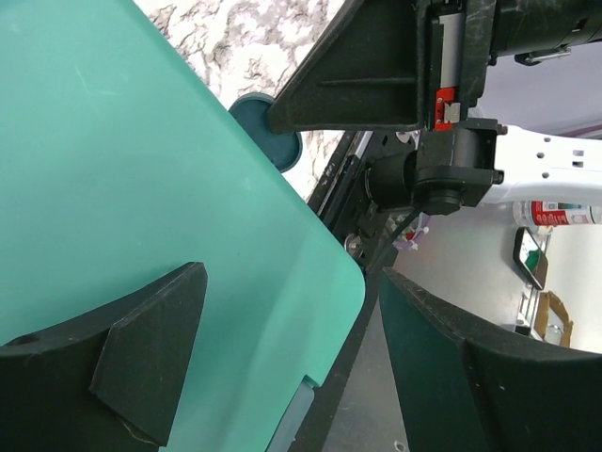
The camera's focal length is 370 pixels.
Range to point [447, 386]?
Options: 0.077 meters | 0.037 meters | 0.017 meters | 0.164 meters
0.077 meters
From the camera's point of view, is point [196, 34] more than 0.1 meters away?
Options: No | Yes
Yes
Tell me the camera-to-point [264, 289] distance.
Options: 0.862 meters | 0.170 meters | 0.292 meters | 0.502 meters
0.170 meters
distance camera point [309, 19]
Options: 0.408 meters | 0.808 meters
0.408 meters
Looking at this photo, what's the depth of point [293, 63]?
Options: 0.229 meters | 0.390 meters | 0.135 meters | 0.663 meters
0.390 meters
